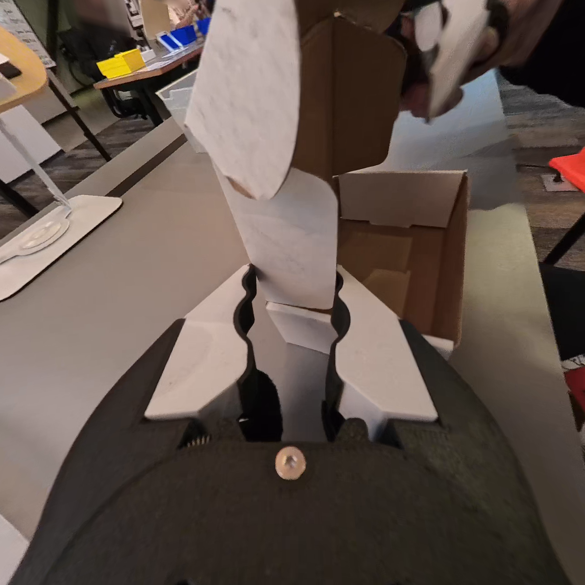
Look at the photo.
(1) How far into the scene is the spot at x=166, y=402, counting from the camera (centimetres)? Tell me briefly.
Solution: The spot at x=166, y=402 is at a depth of 6.4 cm.
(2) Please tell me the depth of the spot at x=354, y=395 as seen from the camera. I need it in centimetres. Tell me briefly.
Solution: The camera sees the spot at x=354, y=395 at a depth of 6.7 cm.
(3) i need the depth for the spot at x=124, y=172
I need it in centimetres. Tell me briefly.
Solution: The spot at x=124, y=172 is at a depth of 50.7 cm.
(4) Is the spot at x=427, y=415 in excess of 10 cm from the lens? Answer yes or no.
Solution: no
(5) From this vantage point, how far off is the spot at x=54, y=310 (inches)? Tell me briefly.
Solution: The z-distance from the camera to the spot at x=54, y=310 is 11.2 in.
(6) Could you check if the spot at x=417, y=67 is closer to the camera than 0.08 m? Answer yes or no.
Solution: no
